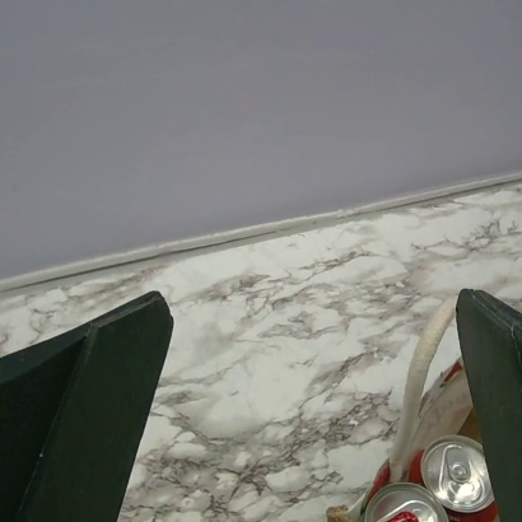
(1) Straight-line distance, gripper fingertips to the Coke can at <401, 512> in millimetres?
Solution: 220
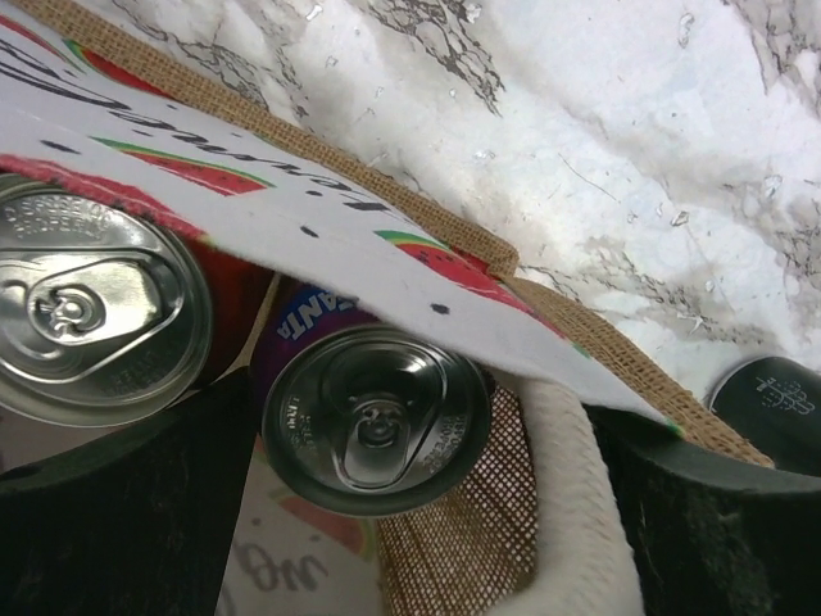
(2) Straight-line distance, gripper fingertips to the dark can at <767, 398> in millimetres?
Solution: 206
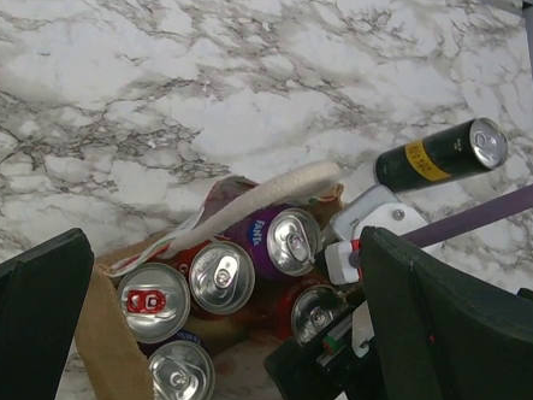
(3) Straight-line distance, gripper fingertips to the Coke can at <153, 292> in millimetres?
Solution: 176
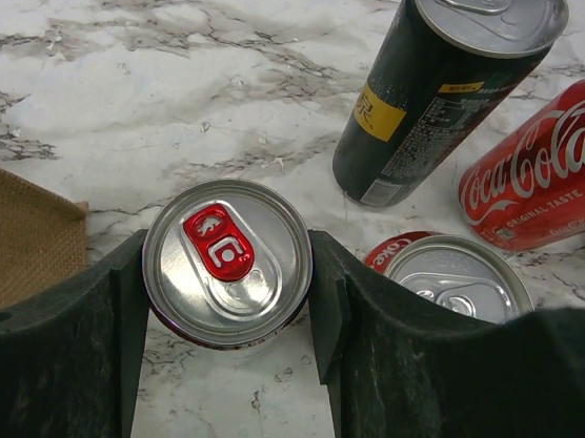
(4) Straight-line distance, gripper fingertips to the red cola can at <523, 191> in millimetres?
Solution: 163
